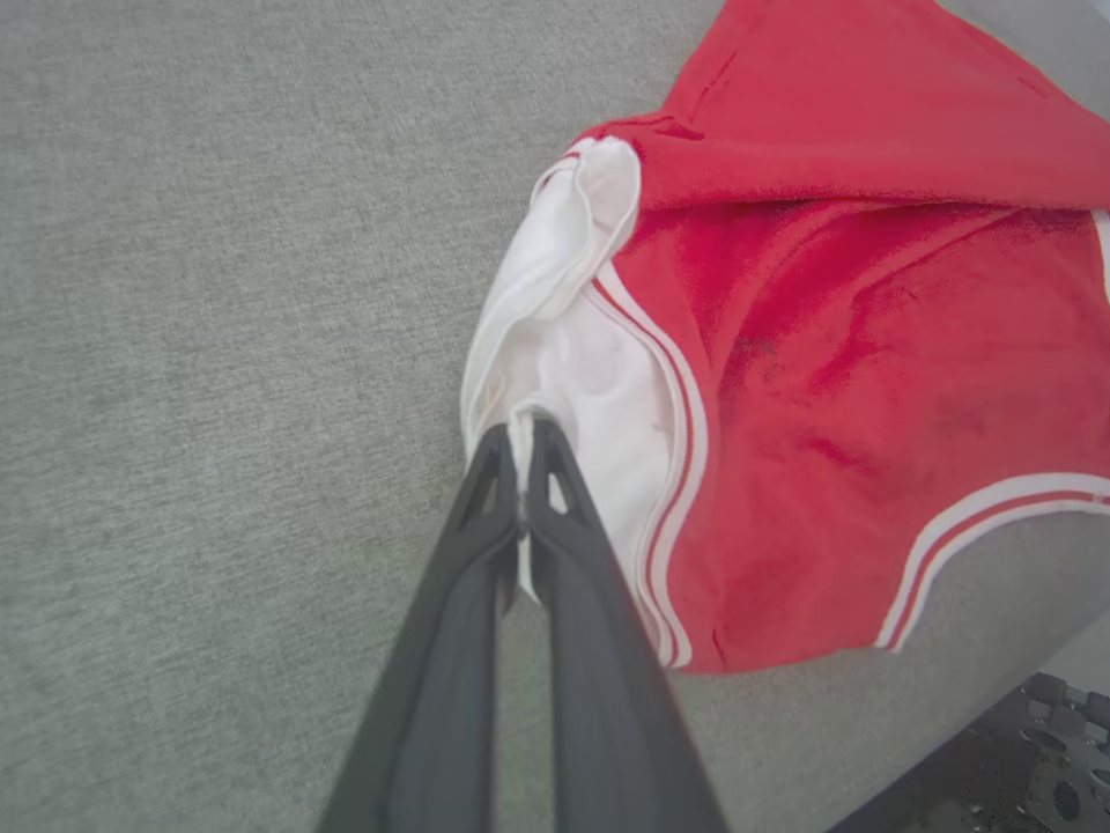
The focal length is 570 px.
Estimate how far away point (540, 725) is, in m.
0.150
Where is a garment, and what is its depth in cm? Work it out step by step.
Pixel: (855, 319)
Edge pixels: (675, 86), (1067, 510)
Span in pixels = sqrt((1067 - 675)**2 + (510 - 86)**2) = 577 px
Real span ~ 23.1 cm
Distance from the camera = focal length * real span / span in pixels = 570 * 23.1 / 577 = 22.8 cm
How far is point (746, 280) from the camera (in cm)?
19.6
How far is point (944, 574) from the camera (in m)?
0.202
